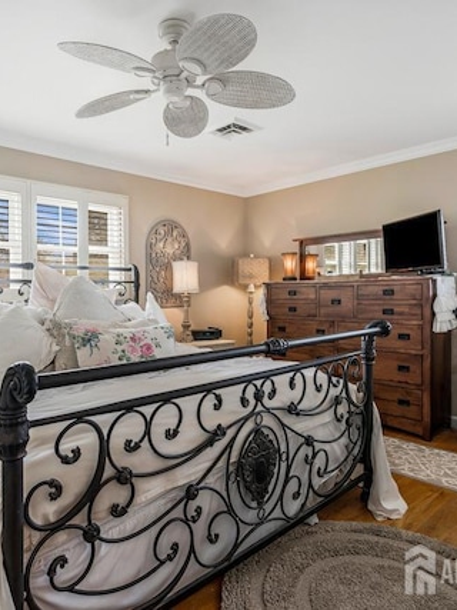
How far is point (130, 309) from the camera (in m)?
3.03
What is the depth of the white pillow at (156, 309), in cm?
322.9
